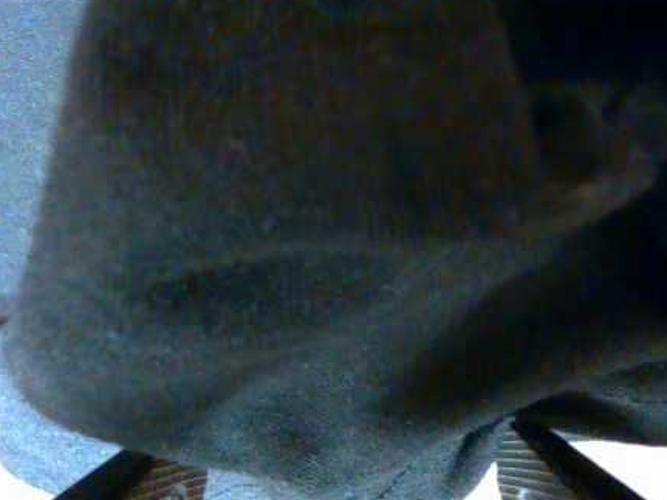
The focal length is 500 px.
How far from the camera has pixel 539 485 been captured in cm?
7.4

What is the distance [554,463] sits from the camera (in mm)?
70

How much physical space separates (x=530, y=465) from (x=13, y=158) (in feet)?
0.423

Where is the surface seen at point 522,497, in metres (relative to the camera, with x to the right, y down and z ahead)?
(0.031, 0.041, 0.082)

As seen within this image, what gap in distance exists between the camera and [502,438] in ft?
0.305

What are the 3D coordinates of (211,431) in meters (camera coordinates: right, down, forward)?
(-0.020, 0.030, 0.083)

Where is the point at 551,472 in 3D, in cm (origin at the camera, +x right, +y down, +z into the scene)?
(3.1, 3.2, 7.0)

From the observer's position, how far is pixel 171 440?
80 millimetres

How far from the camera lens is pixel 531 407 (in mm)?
99

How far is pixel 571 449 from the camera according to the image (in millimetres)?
73

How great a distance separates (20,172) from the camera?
0.123 meters

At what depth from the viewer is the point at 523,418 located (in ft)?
0.286

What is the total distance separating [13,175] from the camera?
0.124m
